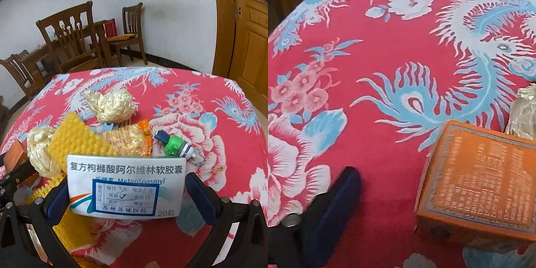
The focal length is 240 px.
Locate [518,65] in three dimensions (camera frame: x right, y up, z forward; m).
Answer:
(0.100, 0.059, 0.185)

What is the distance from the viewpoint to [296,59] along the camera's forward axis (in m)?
0.206

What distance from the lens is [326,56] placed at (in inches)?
8.07

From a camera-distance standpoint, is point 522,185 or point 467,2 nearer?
point 522,185

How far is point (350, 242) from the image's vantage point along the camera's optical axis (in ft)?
0.387

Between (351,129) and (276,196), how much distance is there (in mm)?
68

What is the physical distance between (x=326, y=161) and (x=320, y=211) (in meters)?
0.062

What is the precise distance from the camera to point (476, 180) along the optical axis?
85 mm

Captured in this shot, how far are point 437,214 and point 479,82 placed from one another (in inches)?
4.97

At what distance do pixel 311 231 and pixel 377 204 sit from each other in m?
0.056

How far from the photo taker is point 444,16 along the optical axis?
0.772ft

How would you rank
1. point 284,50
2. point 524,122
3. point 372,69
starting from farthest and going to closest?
point 284,50 → point 372,69 → point 524,122

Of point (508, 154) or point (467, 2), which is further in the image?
point (467, 2)

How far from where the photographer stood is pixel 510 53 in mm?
194

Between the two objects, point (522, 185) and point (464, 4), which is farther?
point (464, 4)

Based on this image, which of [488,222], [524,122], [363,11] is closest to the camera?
[488,222]

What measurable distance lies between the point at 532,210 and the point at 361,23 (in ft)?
0.764

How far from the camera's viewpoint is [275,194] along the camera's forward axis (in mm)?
134

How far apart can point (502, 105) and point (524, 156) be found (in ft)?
0.266

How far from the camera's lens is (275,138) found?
157 mm

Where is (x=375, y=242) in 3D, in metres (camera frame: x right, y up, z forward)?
(-0.016, -0.057, 0.117)

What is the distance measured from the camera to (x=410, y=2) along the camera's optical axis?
25.7 cm

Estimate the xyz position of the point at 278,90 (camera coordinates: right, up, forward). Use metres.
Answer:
(-0.107, 0.032, 0.184)
